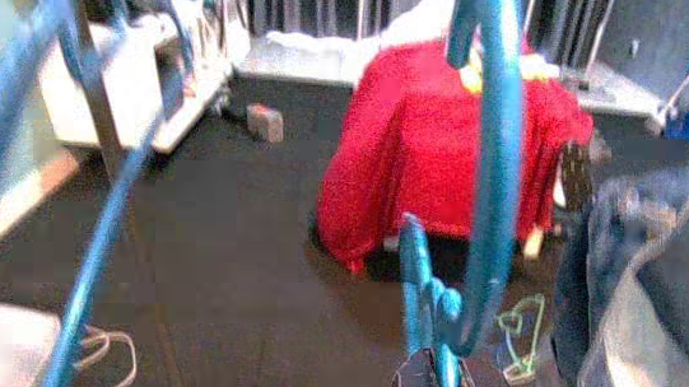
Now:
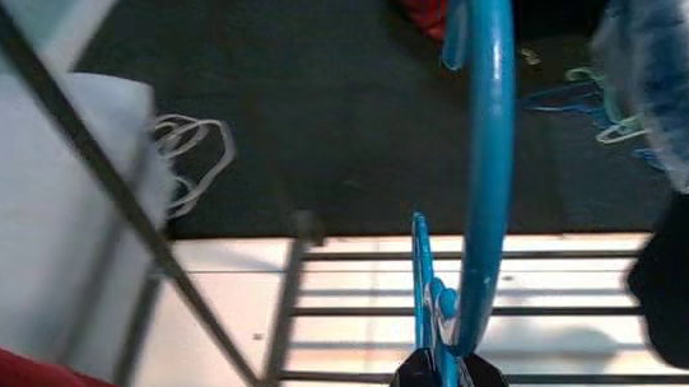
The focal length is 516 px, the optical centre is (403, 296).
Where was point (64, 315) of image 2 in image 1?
out of view
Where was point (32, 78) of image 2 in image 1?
out of view
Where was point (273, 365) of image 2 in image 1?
out of view
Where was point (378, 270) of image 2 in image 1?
out of view
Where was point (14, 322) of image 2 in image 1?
out of view
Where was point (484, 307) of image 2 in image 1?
on the gripper
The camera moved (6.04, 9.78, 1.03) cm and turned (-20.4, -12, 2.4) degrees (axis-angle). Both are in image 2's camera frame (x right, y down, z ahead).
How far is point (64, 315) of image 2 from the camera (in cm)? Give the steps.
In image 1: out of view, so can't triangulate
Estimated depth ~ 61.7 cm
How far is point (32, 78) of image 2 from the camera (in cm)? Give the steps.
In image 1: out of view, so can't triangulate
Estimated depth ~ 31.9 cm
